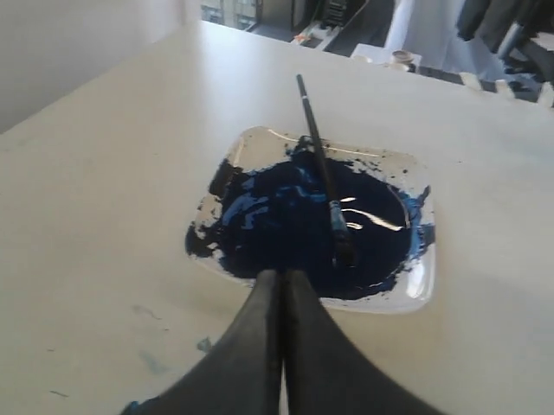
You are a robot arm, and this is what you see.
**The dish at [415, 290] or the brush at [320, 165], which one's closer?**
the dish

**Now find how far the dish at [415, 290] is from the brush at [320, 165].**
18.5 centimetres

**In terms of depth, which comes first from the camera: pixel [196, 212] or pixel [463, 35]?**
pixel [196, 212]

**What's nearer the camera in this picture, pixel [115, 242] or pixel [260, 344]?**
pixel [260, 344]

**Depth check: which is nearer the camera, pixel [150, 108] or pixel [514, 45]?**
pixel [150, 108]

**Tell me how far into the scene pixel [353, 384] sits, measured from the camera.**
6.7 centimetres

